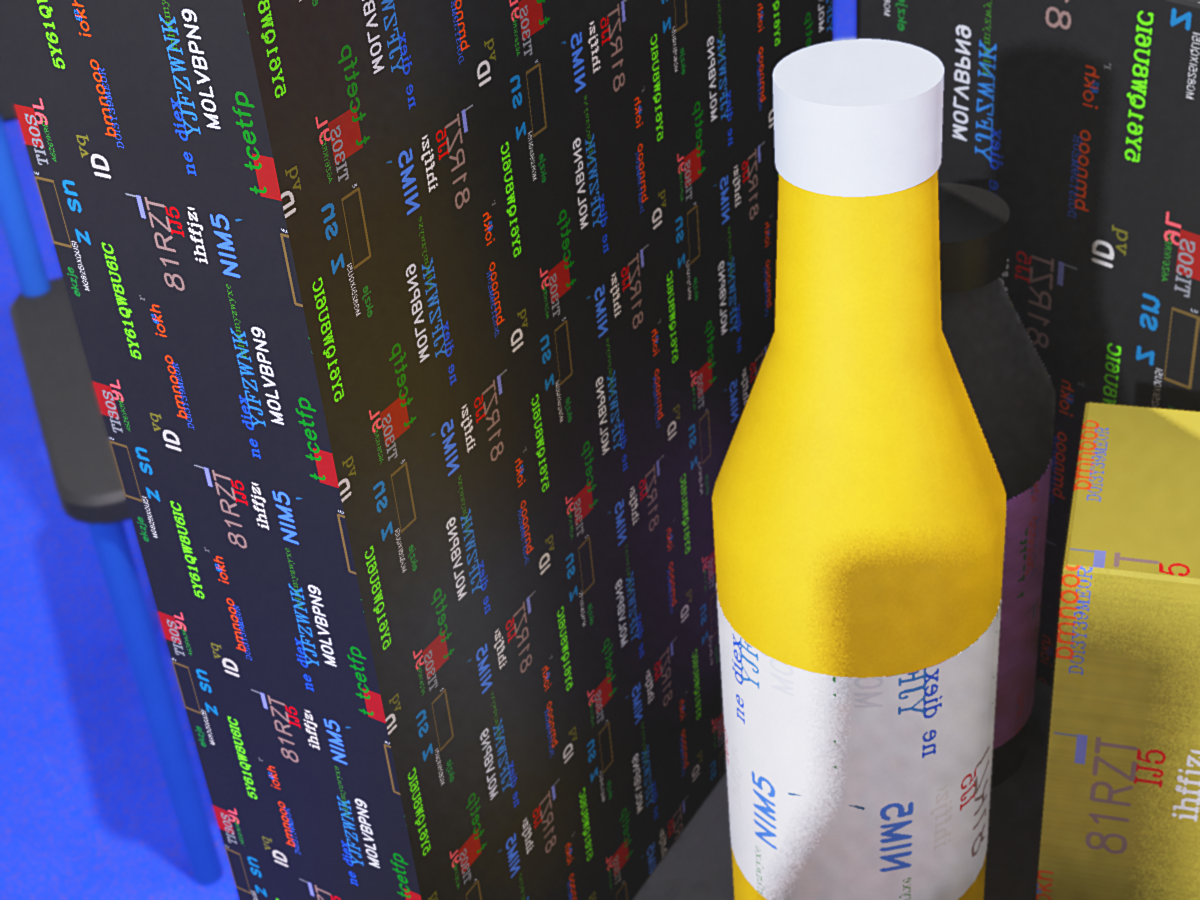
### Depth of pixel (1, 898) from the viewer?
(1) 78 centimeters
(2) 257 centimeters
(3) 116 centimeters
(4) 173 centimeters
4

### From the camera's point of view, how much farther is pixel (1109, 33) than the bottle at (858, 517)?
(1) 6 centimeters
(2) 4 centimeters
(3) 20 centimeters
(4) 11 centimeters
1

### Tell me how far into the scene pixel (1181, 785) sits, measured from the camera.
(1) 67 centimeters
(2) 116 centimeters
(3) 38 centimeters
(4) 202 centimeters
3

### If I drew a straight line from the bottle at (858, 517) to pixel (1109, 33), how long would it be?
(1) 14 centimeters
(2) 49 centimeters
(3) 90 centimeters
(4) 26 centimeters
1

